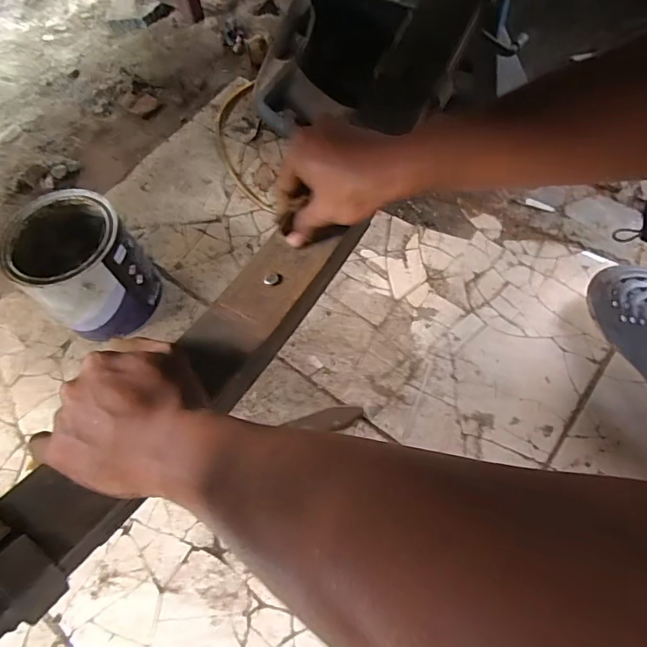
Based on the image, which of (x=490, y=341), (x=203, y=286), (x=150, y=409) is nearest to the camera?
(x=150, y=409)

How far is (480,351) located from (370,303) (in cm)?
16.6

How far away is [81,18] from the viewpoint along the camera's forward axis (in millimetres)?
1070

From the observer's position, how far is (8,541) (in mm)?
272

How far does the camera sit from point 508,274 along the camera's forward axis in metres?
0.69

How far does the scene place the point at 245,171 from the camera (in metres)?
0.81

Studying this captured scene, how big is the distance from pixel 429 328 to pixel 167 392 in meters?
0.43

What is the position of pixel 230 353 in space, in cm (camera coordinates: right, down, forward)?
(-7.5, 2.4, 38.4)

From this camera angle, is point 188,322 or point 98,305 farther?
point 188,322

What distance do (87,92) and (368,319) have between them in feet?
2.35

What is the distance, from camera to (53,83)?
3.087 feet

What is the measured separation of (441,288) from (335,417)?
9.86 inches

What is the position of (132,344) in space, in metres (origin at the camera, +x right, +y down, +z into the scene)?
(-0.144, 0.016, 0.359)

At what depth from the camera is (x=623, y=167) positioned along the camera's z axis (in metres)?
0.30

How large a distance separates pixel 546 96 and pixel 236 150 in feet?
2.08

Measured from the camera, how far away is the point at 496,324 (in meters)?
0.65

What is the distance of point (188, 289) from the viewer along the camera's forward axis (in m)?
0.72

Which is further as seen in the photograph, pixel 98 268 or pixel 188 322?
pixel 188 322

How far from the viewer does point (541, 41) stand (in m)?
1.00

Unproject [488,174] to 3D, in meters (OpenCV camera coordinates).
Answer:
(0.113, -0.102, 0.325)

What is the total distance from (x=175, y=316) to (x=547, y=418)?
523 mm

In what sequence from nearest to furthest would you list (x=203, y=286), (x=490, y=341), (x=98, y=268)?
1. (x=98, y=268)
2. (x=490, y=341)
3. (x=203, y=286)
